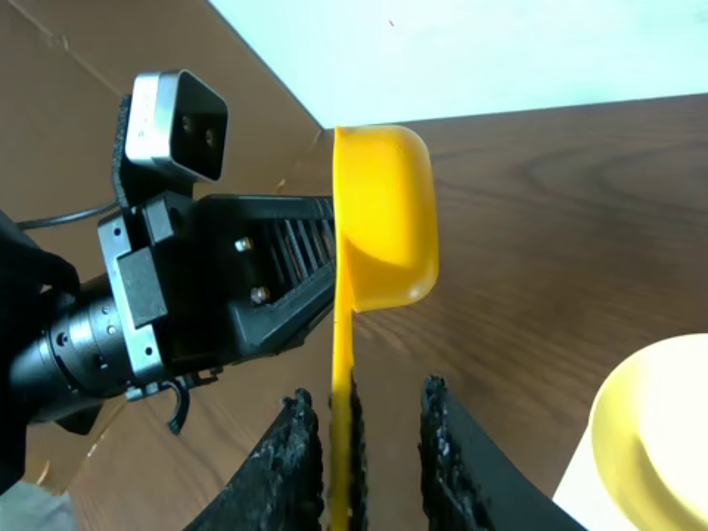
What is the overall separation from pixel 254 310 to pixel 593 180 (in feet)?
1.368

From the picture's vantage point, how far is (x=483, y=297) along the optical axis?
1.574 ft

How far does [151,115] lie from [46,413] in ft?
0.460

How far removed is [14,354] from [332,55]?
0.654m

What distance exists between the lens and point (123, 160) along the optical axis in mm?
201

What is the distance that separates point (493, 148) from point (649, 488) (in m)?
0.432

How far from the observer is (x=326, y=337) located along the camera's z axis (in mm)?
593

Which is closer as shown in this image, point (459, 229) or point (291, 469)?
point (291, 469)

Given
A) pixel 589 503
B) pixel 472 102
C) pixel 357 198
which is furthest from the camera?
pixel 472 102

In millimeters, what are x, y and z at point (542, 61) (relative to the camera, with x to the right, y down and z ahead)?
(208, -226, 526)

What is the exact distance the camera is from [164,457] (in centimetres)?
66.5

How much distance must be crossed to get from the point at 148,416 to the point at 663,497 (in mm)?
707

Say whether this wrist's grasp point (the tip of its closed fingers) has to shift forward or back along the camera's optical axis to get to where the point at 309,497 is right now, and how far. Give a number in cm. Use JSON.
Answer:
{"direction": "back", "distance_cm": 1.7}

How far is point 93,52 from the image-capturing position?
71.4cm

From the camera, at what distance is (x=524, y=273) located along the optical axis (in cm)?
46.5

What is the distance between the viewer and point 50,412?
213 mm

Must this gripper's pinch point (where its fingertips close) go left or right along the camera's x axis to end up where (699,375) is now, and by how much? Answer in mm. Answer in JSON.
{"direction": "right", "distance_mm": 196}

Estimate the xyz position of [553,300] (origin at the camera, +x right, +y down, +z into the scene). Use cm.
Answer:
(18.0, 3.1, 43.0)

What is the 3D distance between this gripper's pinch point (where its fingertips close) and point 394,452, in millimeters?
376

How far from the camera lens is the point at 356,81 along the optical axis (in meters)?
0.762

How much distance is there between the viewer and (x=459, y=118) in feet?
2.255

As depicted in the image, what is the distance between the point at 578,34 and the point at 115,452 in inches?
33.51

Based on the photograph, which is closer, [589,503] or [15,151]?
[589,503]

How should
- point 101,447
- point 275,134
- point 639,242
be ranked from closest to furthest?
point 639,242, point 101,447, point 275,134

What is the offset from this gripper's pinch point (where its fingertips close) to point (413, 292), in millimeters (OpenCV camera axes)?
(18, -26, 45)

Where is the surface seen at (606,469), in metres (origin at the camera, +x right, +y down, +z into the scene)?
(0.139, 0.112, 0.262)
